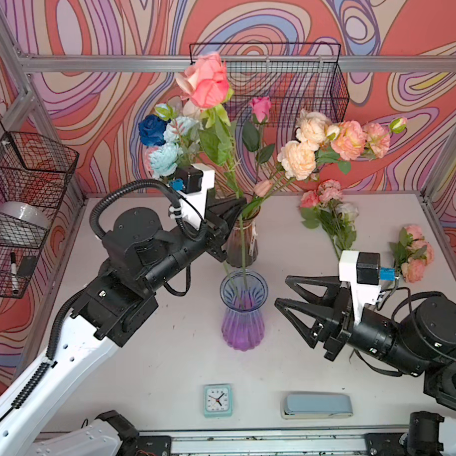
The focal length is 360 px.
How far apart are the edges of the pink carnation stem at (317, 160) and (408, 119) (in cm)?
18.7
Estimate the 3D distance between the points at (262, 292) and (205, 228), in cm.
29.8
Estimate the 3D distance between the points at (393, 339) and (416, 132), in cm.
85.8
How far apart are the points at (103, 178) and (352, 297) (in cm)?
101.1
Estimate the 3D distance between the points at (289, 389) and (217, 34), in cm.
86.8
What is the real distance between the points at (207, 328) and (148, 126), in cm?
51.0
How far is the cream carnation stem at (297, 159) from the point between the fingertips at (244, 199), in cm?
18.5
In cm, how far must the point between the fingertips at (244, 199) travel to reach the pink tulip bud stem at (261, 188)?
24.7
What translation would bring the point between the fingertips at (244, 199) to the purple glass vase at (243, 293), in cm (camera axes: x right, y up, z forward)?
0.2, -19.3, 22.5
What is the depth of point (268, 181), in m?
0.831
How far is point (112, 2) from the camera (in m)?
0.839
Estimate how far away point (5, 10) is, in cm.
83.3
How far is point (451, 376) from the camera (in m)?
0.440
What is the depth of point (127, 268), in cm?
44.0
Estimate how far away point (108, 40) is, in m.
0.902
